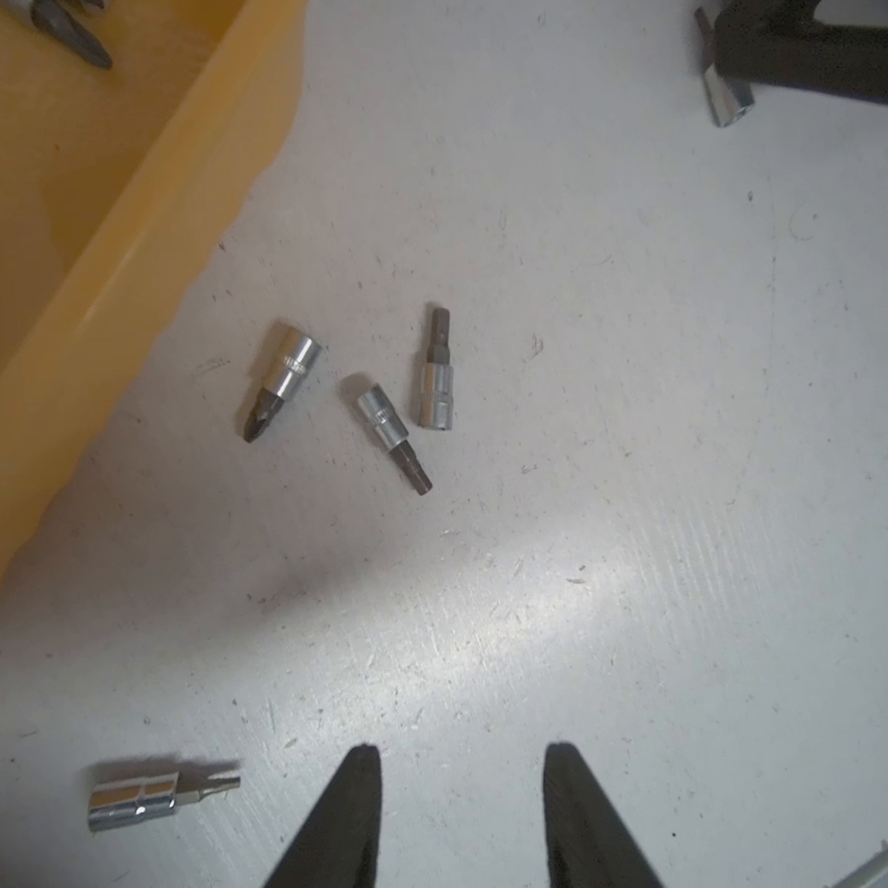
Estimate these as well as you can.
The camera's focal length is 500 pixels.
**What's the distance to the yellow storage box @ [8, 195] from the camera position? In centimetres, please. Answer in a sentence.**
I'd estimate 12.9 centimetres.

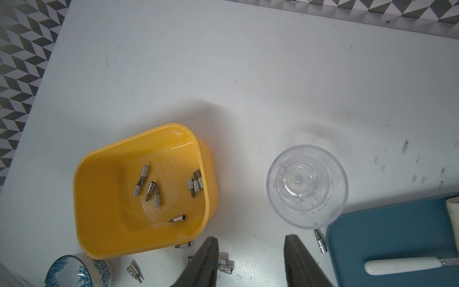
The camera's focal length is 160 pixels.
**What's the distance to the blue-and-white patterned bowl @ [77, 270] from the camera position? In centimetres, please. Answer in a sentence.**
I'd estimate 28.8 centimetres.

